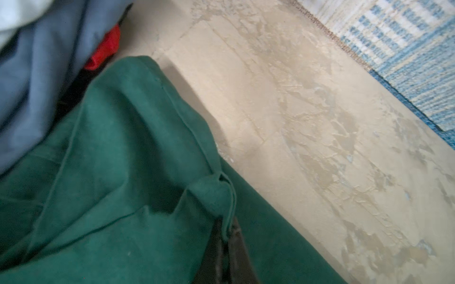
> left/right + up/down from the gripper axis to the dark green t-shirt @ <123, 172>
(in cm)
6.0 cm left and 2.8 cm up.
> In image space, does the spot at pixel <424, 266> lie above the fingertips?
No.
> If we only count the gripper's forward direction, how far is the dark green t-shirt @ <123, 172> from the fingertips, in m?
Roughly 0.017 m.
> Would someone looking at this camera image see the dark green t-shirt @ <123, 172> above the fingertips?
Yes.
